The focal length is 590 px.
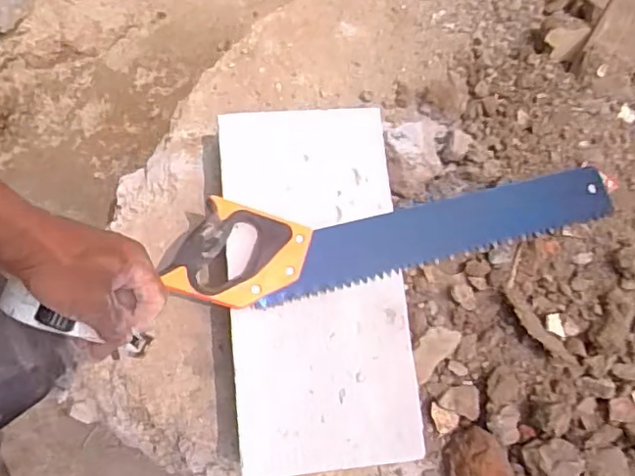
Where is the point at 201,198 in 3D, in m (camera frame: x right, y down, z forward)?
(-0.151, -0.051, 0.768)

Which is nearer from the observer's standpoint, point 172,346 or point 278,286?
point 278,286

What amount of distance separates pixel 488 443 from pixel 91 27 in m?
1.021

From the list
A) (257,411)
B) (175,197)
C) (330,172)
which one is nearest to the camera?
(257,411)

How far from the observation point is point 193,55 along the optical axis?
119.1 centimetres

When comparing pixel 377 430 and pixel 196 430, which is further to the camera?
pixel 196 430

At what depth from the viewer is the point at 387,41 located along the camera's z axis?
2.796 ft

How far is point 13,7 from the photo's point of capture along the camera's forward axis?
105.4 cm

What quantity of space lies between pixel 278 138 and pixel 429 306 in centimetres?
27.9

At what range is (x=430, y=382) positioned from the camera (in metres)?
0.730

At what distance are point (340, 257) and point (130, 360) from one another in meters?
0.300

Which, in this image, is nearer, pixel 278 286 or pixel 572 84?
pixel 278 286

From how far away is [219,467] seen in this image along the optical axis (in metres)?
0.721

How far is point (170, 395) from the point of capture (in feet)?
2.372

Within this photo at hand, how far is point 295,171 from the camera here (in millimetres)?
691

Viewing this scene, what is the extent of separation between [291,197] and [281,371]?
0.646 feet

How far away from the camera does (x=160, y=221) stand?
76.8cm

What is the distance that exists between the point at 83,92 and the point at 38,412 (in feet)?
1.979

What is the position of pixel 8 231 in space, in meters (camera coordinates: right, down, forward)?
(-0.189, -0.004, 0.362)

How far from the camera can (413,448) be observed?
24.44 inches

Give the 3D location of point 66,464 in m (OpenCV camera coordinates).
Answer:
(-0.385, 0.348, 0.907)

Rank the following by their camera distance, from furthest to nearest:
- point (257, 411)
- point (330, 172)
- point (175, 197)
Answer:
point (175, 197)
point (330, 172)
point (257, 411)

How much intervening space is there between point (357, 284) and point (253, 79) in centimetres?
33.6
